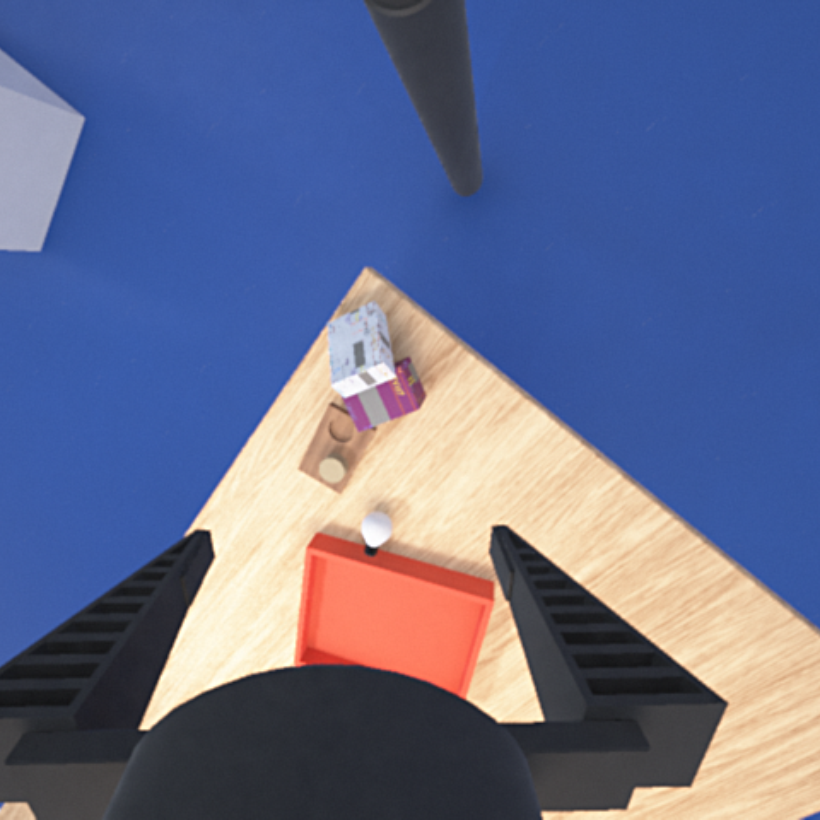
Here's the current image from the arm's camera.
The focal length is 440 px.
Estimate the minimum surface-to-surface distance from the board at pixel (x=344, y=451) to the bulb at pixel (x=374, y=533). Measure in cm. 4.1
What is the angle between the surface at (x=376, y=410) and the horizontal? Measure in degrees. 0
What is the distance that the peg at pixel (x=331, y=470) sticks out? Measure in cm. 1.6
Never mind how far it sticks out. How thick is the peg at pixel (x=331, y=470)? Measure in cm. 3.1
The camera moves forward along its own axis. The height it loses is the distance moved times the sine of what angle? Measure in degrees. 70
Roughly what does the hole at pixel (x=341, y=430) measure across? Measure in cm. 3.1
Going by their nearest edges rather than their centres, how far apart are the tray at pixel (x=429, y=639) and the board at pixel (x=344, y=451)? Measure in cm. 6.9
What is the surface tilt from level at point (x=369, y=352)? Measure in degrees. 46
